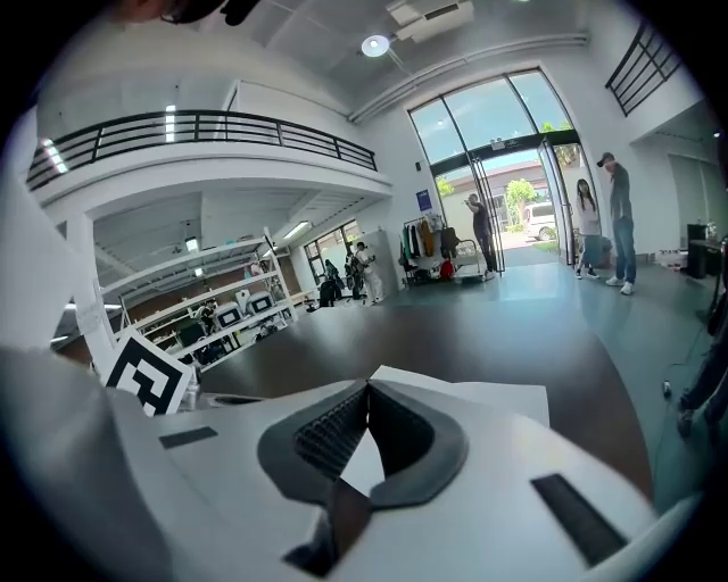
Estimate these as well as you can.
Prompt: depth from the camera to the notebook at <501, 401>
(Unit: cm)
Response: 19.9

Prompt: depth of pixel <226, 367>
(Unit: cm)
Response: 57.9

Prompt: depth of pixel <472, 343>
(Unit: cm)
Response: 35.8

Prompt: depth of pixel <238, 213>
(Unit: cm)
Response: 254.3

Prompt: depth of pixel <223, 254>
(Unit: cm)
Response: 156.2

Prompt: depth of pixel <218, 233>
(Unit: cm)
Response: 286.7

